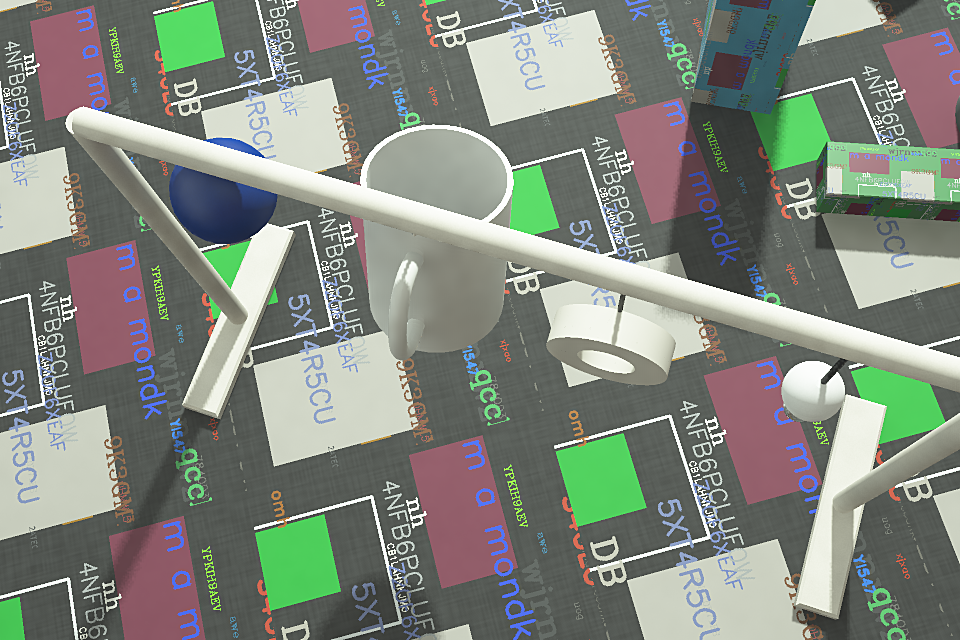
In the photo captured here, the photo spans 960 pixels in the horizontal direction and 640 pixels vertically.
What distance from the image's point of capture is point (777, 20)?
79.3 cm

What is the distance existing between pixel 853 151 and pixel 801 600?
34.2 cm

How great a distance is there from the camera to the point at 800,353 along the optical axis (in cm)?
85.1

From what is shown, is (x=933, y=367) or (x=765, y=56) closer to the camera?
(x=933, y=367)

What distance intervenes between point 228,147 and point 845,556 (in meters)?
0.51

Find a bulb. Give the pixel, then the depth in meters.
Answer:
(811,393), 0.575 meters

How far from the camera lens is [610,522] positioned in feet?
2.69

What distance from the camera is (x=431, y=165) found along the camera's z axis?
2.087ft

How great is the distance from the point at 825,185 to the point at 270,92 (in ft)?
1.51

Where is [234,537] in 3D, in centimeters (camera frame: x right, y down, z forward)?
(-18.3, 16.2, 83.0)

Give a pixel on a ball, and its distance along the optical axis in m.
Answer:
[220, 201], 0.571 m

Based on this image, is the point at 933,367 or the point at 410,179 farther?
the point at 410,179

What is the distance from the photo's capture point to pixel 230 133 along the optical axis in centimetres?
93.6

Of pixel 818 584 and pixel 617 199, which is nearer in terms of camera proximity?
pixel 818 584

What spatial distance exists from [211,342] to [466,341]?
296 millimetres

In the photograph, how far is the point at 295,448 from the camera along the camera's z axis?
0.85 meters

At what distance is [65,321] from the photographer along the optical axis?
891 mm

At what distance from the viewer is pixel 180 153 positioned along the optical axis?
557 mm

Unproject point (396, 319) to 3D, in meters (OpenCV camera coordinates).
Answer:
(-0.043, 0.000, 0.572)
